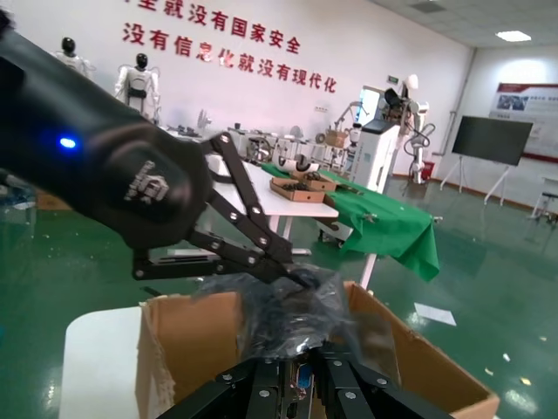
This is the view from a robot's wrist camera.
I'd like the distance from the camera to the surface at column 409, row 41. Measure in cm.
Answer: 662.8 cm
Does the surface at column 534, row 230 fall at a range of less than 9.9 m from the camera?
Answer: yes
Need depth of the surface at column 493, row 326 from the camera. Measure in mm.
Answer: 2290 mm
